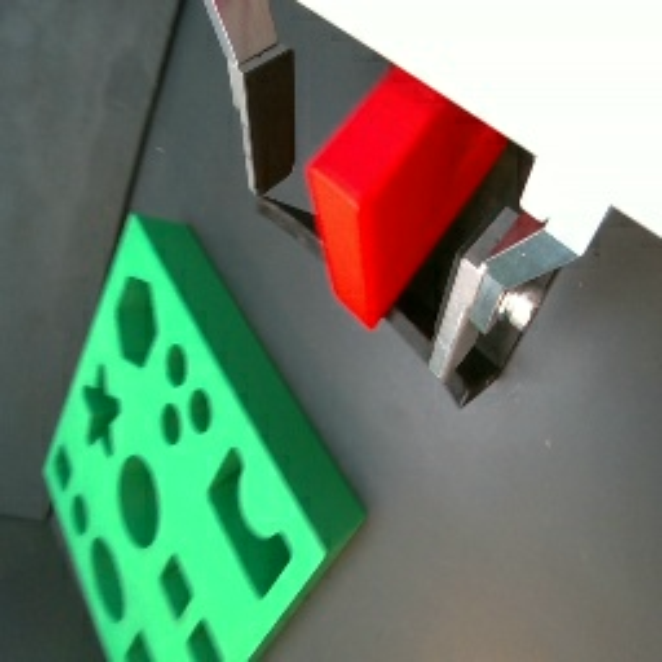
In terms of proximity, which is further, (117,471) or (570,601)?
(117,471)

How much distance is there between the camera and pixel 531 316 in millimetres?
199

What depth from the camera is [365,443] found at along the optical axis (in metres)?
0.26

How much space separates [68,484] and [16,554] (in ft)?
0.55

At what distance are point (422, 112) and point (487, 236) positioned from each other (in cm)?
4.7

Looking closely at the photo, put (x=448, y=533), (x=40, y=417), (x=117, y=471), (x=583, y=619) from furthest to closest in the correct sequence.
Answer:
1. (x=40, y=417)
2. (x=117, y=471)
3. (x=448, y=533)
4. (x=583, y=619)

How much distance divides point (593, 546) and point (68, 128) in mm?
436

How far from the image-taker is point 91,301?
40.3cm

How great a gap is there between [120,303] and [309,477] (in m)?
0.18

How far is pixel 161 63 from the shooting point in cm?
34.2

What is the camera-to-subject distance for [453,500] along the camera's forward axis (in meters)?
0.23

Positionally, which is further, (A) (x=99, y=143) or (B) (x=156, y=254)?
(A) (x=99, y=143)

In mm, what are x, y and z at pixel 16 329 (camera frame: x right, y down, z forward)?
(-305, -3, 399)

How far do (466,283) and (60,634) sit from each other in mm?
508

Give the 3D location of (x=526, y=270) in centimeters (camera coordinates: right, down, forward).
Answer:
(4.8, -1.1, 9.4)

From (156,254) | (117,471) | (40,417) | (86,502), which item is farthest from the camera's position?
(40,417)

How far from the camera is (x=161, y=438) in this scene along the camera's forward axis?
0.938 ft

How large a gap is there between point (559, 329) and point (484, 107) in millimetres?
153

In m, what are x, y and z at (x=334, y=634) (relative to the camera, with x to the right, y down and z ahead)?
(0.008, 0.152, 0.270)

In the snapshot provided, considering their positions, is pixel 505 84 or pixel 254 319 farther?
pixel 254 319

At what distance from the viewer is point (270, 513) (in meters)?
0.23

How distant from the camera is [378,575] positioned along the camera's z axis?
0.825ft

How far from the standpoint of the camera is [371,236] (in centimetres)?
13.7
